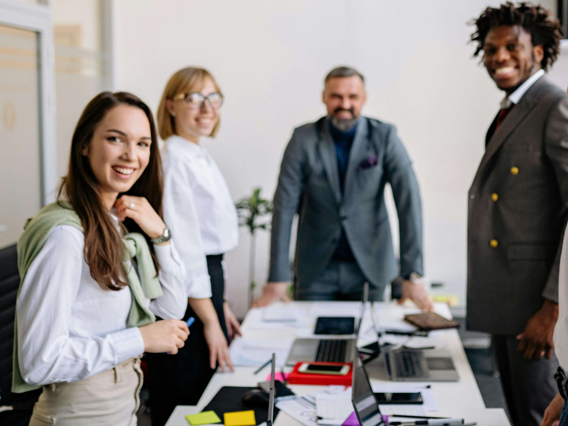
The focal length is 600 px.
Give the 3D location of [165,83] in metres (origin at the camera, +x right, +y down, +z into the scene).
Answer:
(-0.91, -1.00, 4.69)

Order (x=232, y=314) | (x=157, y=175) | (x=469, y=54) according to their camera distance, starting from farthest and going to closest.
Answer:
(x=469, y=54), (x=232, y=314), (x=157, y=175)

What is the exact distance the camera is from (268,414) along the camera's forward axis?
152 centimetres

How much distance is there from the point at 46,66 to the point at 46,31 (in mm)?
200

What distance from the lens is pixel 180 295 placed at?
6.23ft

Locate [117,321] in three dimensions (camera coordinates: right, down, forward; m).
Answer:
(-0.43, 0.28, 1.60)

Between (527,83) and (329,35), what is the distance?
2.56m

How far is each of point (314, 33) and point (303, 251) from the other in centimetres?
218

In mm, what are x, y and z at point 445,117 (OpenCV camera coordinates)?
(1195, -710, 4350)

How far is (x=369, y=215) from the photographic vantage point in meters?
2.86

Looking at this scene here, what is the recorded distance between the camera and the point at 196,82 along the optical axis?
2435 mm

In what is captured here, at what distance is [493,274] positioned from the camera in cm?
214

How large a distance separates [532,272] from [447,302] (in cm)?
238

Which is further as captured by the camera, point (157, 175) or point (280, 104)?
point (280, 104)

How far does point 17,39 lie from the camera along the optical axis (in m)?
3.47

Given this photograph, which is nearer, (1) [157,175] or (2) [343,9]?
(1) [157,175]

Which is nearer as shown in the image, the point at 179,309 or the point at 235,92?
the point at 179,309

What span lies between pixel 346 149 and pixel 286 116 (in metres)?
1.67

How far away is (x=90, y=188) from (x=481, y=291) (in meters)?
1.41

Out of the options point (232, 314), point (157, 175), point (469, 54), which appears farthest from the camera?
point (469, 54)

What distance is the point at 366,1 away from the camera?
14.4ft

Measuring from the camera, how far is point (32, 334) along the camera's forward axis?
1.43m

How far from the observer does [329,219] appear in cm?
288
